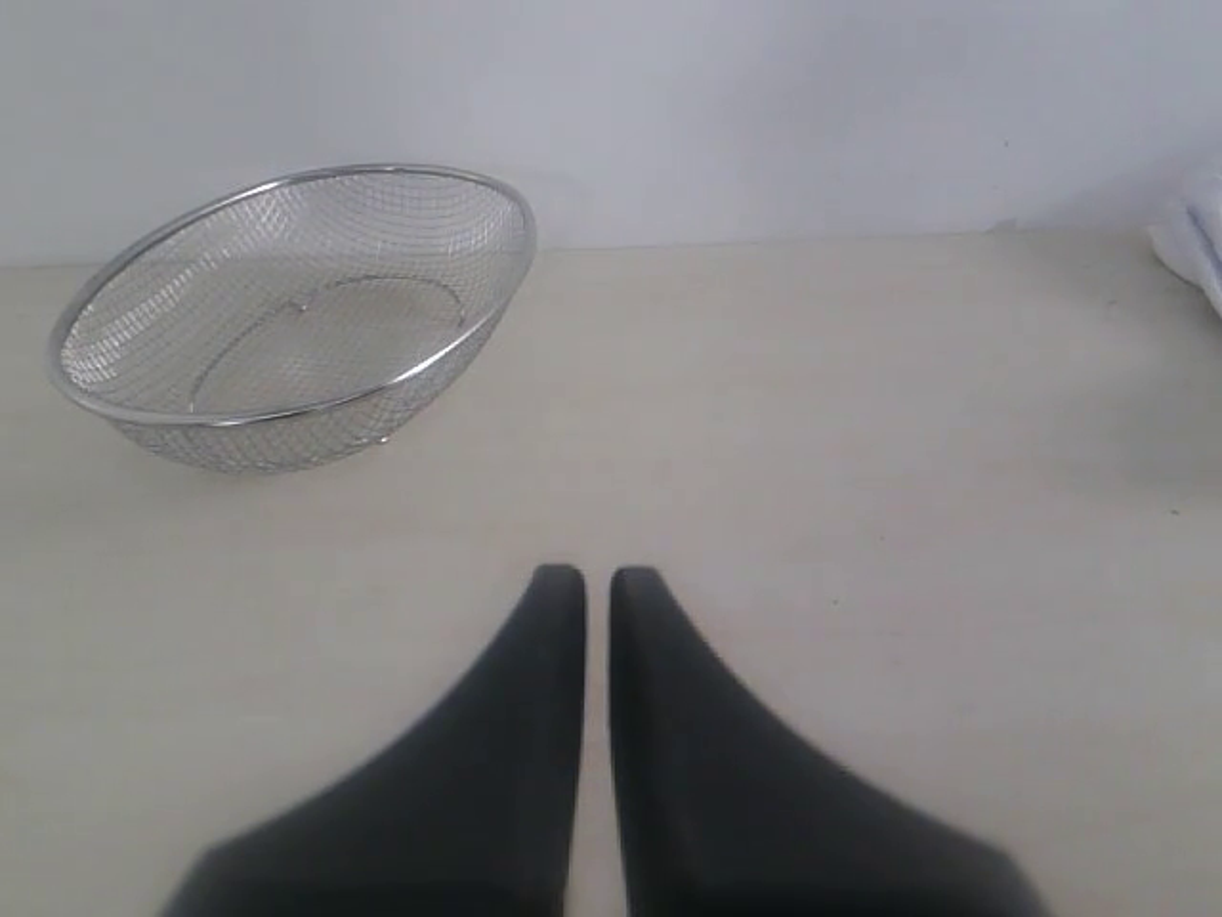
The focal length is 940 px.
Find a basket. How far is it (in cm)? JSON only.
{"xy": [289, 316], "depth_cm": 58.4}
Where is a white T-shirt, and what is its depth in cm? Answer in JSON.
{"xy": [1201, 237], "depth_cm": 61.2}
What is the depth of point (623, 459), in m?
0.465
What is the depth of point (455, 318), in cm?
58.3
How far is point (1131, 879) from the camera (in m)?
0.288
